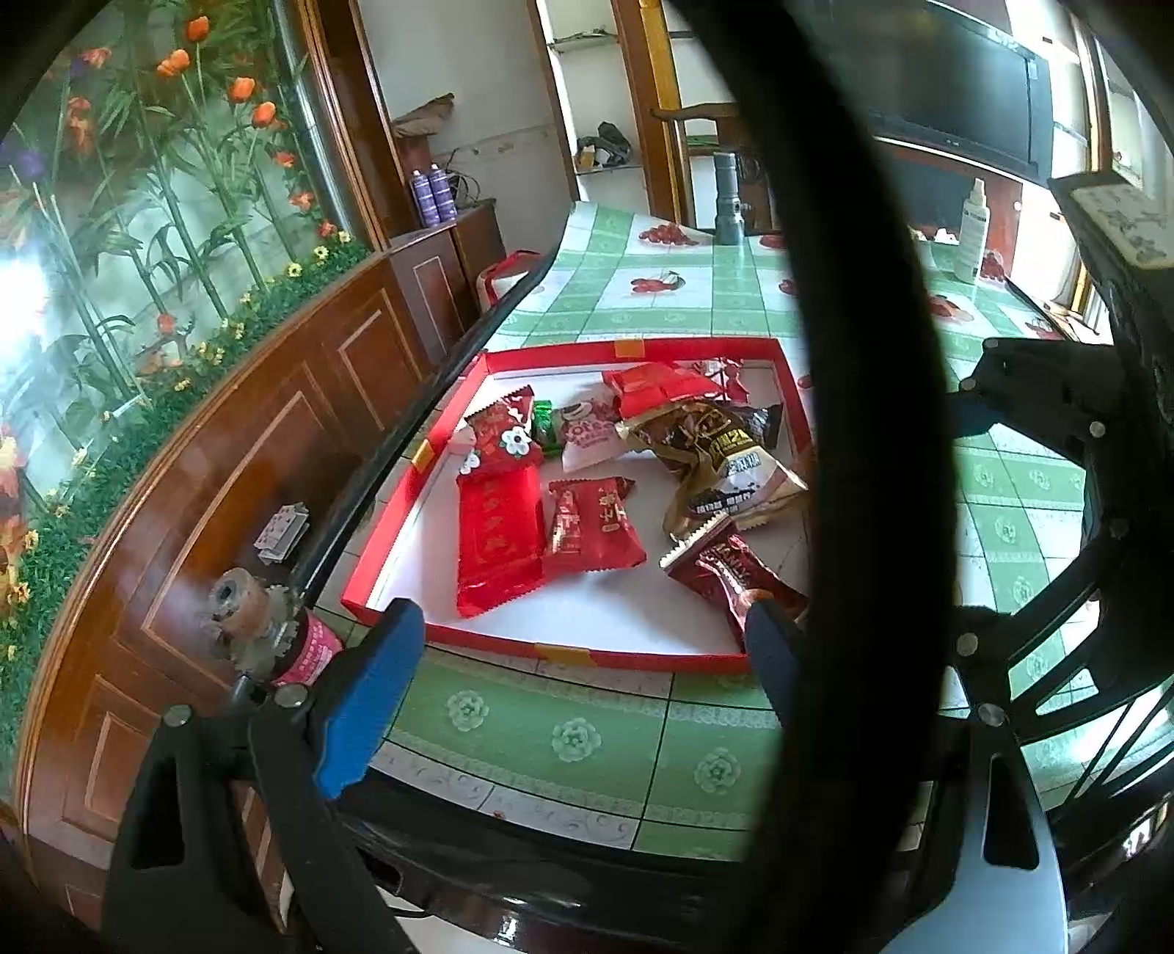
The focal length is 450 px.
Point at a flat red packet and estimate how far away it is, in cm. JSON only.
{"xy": [499, 543], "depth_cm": 24.6}
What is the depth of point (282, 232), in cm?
87.4
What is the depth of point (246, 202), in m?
0.734
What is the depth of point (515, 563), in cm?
23.4
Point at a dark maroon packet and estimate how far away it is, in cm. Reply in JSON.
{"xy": [734, 577], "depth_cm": 20.6}
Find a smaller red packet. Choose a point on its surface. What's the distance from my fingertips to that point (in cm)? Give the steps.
Where the fingertips would meet: pixel (581, 602), depth ≈ 13.1 cm
Smaller red packet: pixel (591, 525), depth ≈ 24.0 cm
Forward = object depth − fingertip depth = 24.0 − 13.1 = 10.9 cm
Right of the fingertips ≈ 0.5 cm
Down from the fingertips ≈ -1.3 cm
Straight-line distance = √(forward² + right² + down²) = √(10.9² + 0.5² + (-1.3)²) = 11.0 cm
